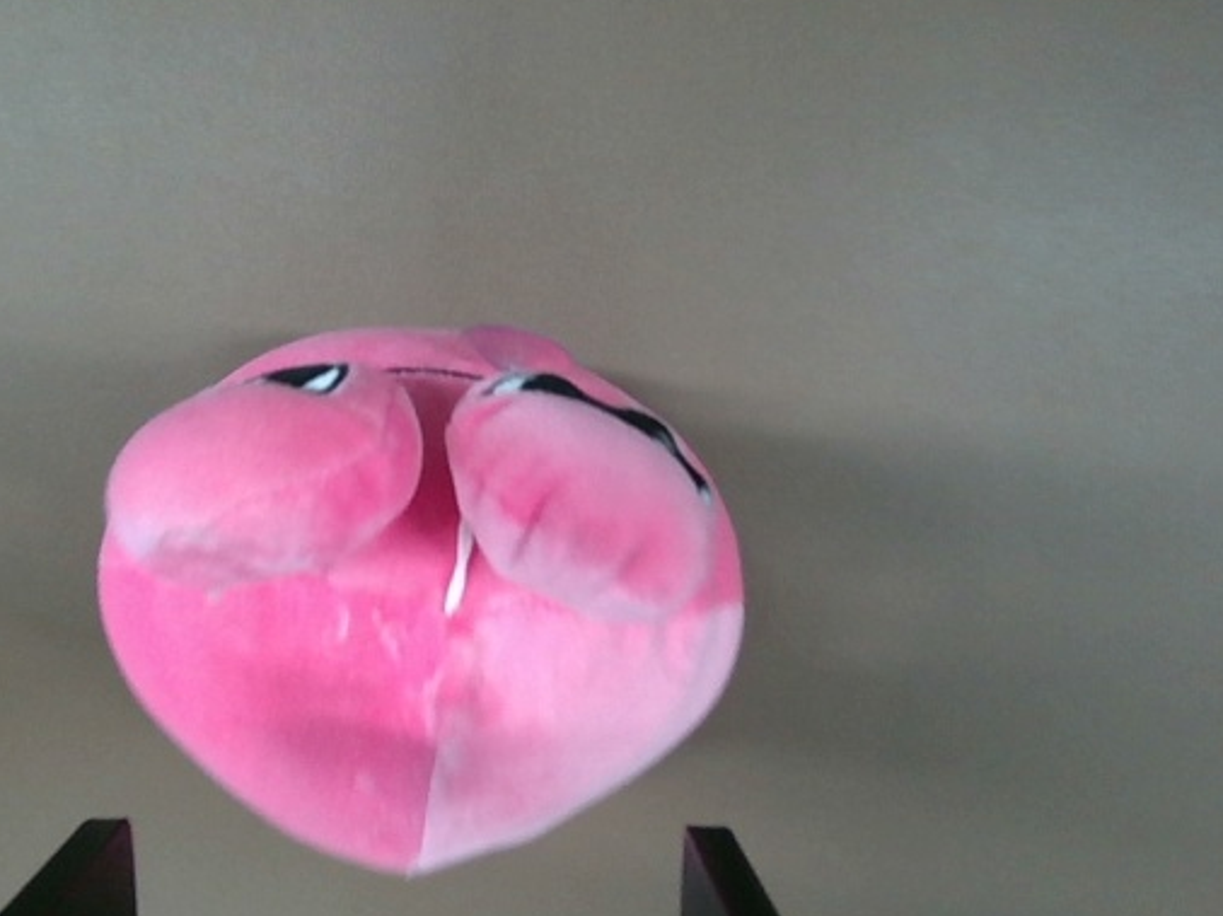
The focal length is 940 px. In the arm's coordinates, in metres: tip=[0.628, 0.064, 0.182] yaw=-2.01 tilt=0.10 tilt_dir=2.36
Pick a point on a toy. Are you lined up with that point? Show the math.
Toy: pixel (421, 583)
Where the gripper would land: (434, 745)
Error right in the picture ≈ -0.002 m
Error up in the picture ≈ 0.038 m
Picture right, in the arm's axes = (cos(yaw), sin(yaw)) = (cos(-2.01), sin(-2.01)) = (-0.425, -0.905)
Picture up, in the arm's axes = (-sin(yaw), cos(yaw)) = (0.905, -0.425)
Move = error right · picture right + error up · picture up = -0.002 · (-0.425, -0.905) + 0.038 · (0.905, -0.425) = (0.035, -0.014) m
Goal = tip + move = (0.628, 0.064) + (0.035, -0.014) = (0.663, 0.050) m
Distance to move = √(0.035² + (-0.014)²) = 0.038 m
Lined up (within 0.02 m)? 0.038 ≥ 0.02, so no
